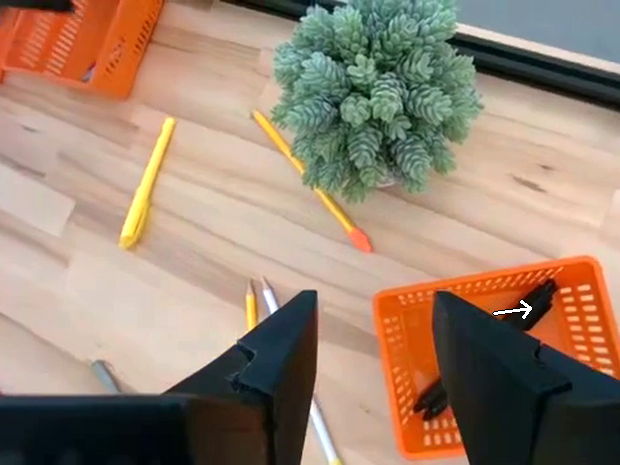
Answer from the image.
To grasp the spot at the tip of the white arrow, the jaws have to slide right.
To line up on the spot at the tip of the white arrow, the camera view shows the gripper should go down.
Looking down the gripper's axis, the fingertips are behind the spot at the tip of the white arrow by 184 mm.
